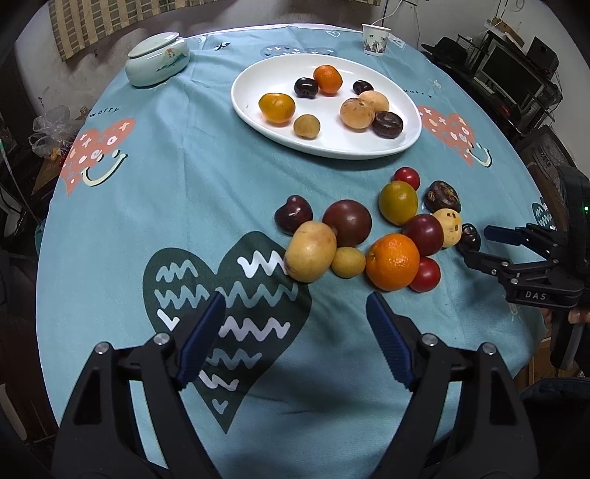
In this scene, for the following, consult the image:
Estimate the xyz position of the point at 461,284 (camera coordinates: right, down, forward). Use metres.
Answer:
(0.173, 0.053, 0.185)

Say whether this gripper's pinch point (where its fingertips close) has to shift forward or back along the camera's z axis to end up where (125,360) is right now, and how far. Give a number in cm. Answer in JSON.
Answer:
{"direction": "back", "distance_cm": 7.2}

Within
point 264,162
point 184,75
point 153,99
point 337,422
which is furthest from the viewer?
point 184,75

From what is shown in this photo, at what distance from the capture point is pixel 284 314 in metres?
0.165

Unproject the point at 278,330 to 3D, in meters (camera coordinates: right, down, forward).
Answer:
(-0.012, 0.073, 0.159)

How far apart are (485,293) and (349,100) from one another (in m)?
0.275

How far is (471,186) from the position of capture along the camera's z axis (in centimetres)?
24.7

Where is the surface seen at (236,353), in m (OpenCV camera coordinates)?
(-0.043, 0.089, 0.147)

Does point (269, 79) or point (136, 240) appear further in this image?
point (269, 79)

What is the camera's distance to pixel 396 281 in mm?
153

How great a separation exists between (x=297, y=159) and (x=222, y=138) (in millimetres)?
92

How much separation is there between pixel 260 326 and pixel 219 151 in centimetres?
18.1

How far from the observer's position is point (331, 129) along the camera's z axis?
0.249 m

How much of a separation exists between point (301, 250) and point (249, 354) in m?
0.087

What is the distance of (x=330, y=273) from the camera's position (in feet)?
0.593

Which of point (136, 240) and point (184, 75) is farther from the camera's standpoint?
point (184, 75)

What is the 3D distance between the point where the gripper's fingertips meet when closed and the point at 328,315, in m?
0.053

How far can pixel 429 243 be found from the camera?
167mm

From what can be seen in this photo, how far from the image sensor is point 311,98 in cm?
27.5

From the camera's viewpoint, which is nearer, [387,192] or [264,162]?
[387,192]

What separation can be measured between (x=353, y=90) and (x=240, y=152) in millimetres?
213

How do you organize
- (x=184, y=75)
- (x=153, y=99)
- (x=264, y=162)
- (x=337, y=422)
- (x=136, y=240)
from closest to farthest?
(x=337, y=422) < (x=136, y=240) < (x=264, y=162) < (x=153, y=99) < (x=184, y=75)

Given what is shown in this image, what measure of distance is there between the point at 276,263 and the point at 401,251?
0.096 m

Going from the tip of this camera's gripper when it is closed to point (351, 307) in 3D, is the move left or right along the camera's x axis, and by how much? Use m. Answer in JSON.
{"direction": "right", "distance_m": 0.046}

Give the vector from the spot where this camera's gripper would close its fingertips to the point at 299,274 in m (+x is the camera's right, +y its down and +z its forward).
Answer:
(0.003, -0.007, 0.022)

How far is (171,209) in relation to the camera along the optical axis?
0.191 meters

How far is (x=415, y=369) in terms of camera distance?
61 mm
